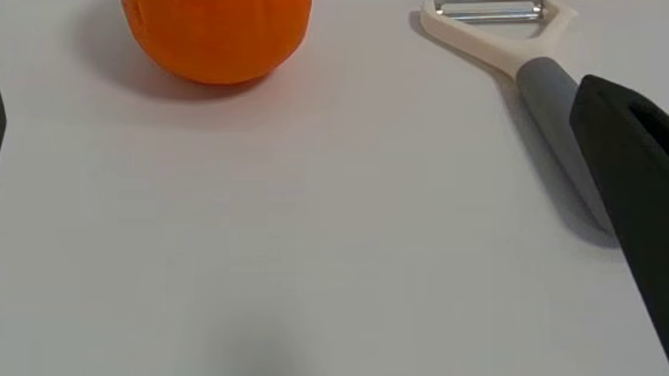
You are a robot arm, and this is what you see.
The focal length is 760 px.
### I want to know how far the peeler at (517, 46) is from the camera. (Unit: centimeters)
32.2

### Which one is less deep in the scene, the point at (513, 341) or the point at (29, 4)?
point at (513, 341)

### quick q: the point at (286, 178) under 20cm from the cam? (yes/no)
No.

### Let me know the depth of the point at (256, 303). (Unit: centimeters)
22.9

### What is the distance between the camera and the point at (572, 81) (centimeters)?
29.5

### I want to know how far the point at (572, 81) is from the peeler at (517, 46). (Unit: centimeters)
3.5

### Say how far the point at (165, 20) is from the point at (513, 341). (Unit: centimeters)
15.4

